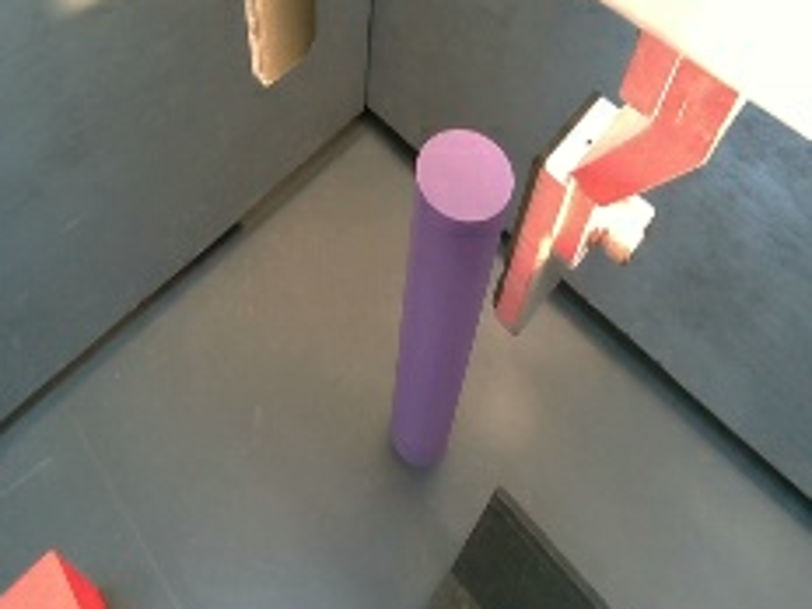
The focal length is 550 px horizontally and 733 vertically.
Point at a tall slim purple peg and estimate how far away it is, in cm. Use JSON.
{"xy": [446, 309], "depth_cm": 20.1}
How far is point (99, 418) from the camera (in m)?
0.30
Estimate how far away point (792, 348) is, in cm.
27.7
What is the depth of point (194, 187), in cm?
34.4
